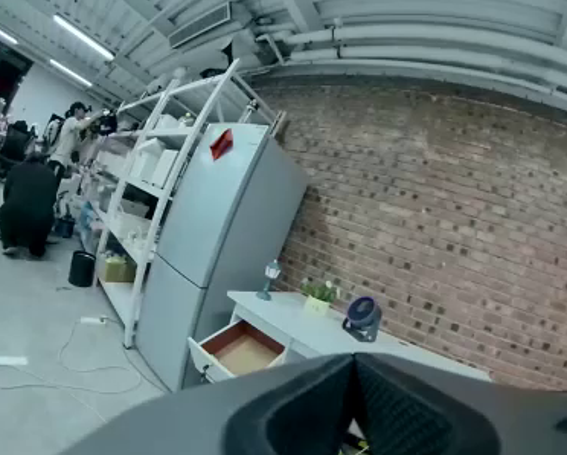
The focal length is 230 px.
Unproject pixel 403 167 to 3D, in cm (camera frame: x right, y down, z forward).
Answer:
(72.3, -39.1, 127.6)

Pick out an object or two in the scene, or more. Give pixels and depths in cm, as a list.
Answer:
- grey fridge (220, 237): 111.8 cm

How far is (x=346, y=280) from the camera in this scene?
51.50 inches

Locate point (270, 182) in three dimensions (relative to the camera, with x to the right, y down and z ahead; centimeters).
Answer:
(-7.4, -24.5, 127.7)

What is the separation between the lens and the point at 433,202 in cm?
112.4

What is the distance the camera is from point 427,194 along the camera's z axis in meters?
1.155

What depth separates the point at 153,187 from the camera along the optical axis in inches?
60.41

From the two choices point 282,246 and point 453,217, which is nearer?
point 453,217

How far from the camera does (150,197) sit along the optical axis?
243.2cm

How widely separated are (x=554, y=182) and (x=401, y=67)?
1381mm

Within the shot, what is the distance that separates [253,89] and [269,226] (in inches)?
70.00

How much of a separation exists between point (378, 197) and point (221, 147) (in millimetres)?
939

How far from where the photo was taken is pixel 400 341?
3.287 ft

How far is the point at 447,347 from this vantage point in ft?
2.948

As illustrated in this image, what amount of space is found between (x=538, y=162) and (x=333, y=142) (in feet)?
4.540

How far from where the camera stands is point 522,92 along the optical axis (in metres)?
0.908

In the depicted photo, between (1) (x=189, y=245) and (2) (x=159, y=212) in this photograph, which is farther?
(2) (x=159, y=212)
